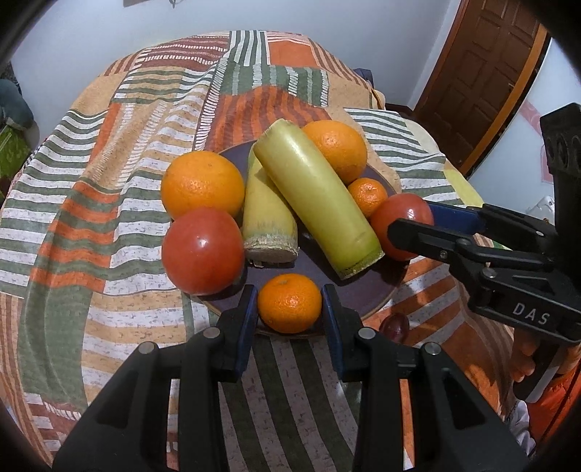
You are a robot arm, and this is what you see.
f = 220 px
<question>Tell me how far into the scene the round dark purple plate at 381,301 sits, measured from the camera.
(A) 132 mm (B) 199 mm</question>
<answer>(A)</answer>
<question>Hey, which is nearer the camera, the striped patchwork cloth at 109,203 or the small orange mandarin at 289,308?
(A) the striped patchwork cloth (B) the small orange mandarin</question>
<answer>(B)</answer>
<question>Compute the depth of pixel 261,182 in camera coordinates.
(A) 156 mm (B) 76 mm</question>
<answer>(A)</answer>
<question>How far is the small dark red round fruit at 395,324 from where the picture was taken?
(A) 459 mm (B) 130 mm (C) 198 mm (D) 302 mm</question>
<answer>(B)</answer>
<question>How far off is pixel 419,260 from whoever took this picture?
(A) 169 mm (B) 401 mm (C) 260 mm (D) 617 mm</question>
<answer>(A)</answer>
<question>What's the straight distance from pixel 214,288 over to pixel 293,196?
(A) 112 mm (B) 72 mm</question>
<answer>(B)</answer>
